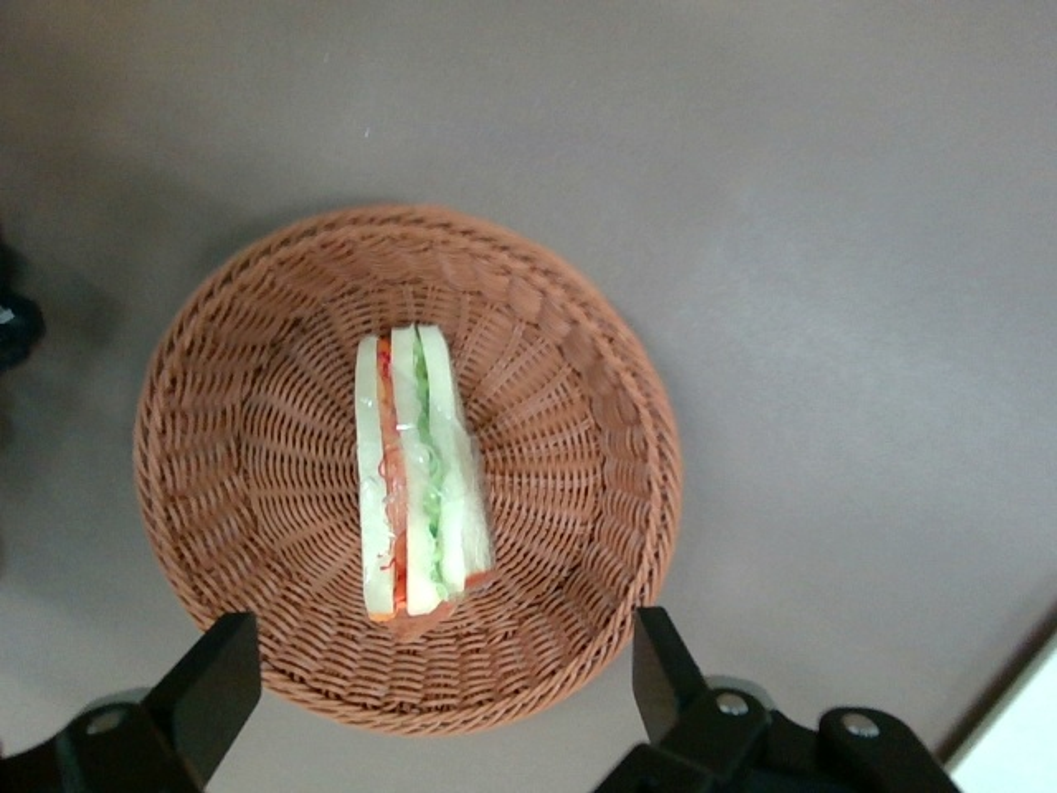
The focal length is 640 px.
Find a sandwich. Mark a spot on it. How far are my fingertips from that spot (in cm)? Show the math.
Where the fingertips would meet: at (485, 610), depth ≈ 16.3 cm
Sandwich: at (423, 524), depth ≈ 28.0 cm
Forward = object depth − fingertip depth = 28.0 − 16.3 = 11.7 cm
Right of the fingertips ≈ -3.6 cm
Down from the fingertips ≈ 0.0 cm
Distance = √(forward² + right² + down²) = √(11.7² + (-3.6)² + 0.0²) = 12.2 cm
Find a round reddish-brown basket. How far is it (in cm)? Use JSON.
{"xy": [248, 479], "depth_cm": 38.8}
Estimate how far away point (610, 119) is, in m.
0.345
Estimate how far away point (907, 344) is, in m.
0.360
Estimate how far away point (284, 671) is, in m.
0.372
